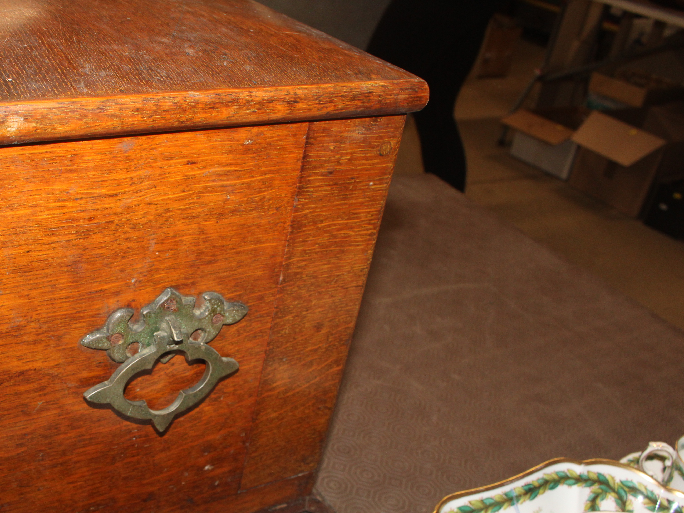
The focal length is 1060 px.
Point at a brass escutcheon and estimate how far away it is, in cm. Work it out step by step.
Location: (161, 345)
Edge pixels: (84, 397), (240, 302)
Span in the image = sqrt((240 - 84)^2 + (397 - 302)^2) = 183 px
Actual span: about 12.2 cm
Depth = focal length * actual span / span in the image = 1060 * 12.2 / 183 = 70.7 cm
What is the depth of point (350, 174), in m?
0.721
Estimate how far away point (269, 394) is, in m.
0.810
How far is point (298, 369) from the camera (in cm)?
81.0
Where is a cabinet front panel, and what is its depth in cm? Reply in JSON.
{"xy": [37, 314], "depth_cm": 66.6}
